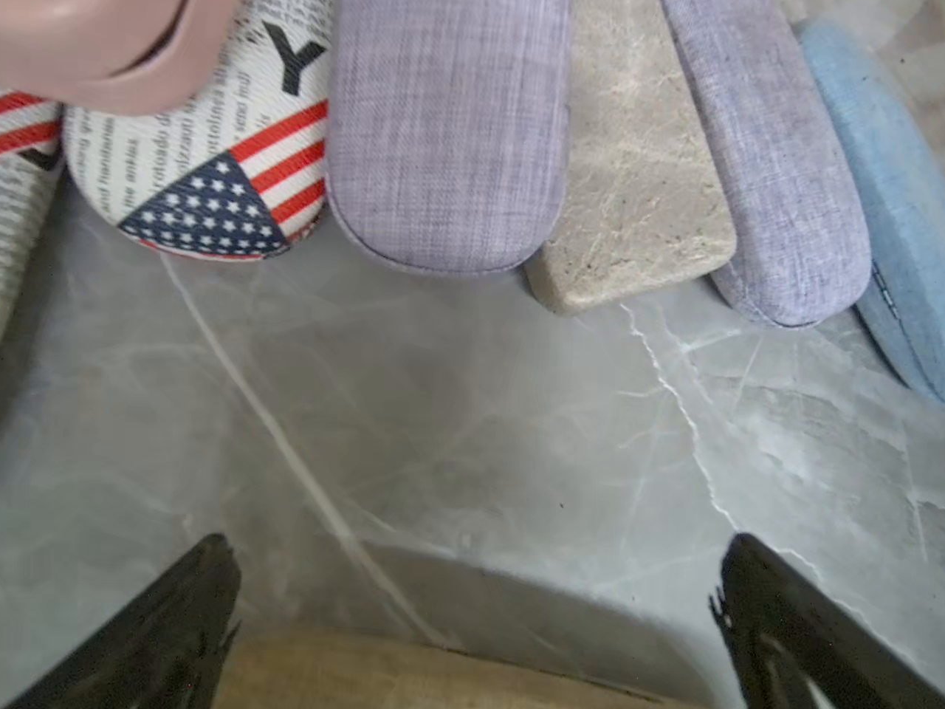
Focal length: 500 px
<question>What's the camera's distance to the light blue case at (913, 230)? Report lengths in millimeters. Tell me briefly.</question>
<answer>It's roughly 184 mm from the lens.</answer>
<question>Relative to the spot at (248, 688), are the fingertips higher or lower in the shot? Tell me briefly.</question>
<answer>In the shot, the fingertips appear higher than the spot at (248, 688).</answer>
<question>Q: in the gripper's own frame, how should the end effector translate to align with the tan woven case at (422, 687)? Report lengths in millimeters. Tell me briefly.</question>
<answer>The move is 12 mm left and 39 mm down.</answer>
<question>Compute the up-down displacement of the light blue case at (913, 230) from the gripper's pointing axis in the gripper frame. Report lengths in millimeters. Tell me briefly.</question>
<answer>Shift 21 mm up to line up.</answer>
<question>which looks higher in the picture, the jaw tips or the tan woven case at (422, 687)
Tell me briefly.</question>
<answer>The jaw tips are higher in the picture.</answer>
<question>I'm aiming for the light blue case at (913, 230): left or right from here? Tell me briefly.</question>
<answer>Confirmed: right.</answer>
